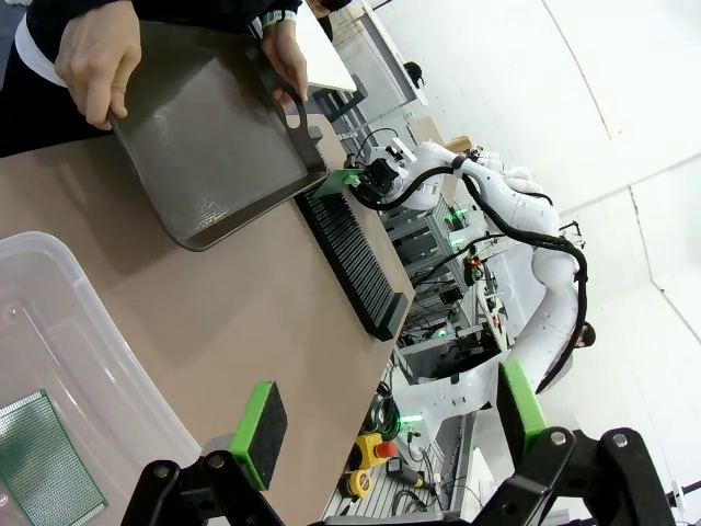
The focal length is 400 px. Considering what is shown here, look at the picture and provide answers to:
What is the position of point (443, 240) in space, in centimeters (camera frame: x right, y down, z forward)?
(60.5, -18.4, 254.4)

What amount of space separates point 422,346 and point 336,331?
8.115 feet

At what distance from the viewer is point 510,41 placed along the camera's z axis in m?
3.33

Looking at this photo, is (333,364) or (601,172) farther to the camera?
(601,172)

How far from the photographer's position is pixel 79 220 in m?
0.35

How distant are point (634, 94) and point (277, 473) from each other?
177.69 inches

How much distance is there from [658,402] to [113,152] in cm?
383.8

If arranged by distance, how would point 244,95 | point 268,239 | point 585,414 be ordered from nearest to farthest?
point 244,95 → point 268,239 → point 585,414

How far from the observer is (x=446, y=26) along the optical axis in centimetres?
345.8

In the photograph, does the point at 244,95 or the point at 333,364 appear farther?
the point at 333,364

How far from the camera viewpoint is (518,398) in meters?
0.11

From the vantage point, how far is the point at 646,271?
3.78 metres

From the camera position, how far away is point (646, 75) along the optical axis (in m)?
2.93

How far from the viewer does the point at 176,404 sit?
389 mm

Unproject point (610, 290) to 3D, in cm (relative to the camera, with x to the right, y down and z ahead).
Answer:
(310.0, 26.4, 403.2)

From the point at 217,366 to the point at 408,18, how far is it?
4157 millimetres

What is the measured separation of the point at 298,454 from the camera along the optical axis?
523 mm

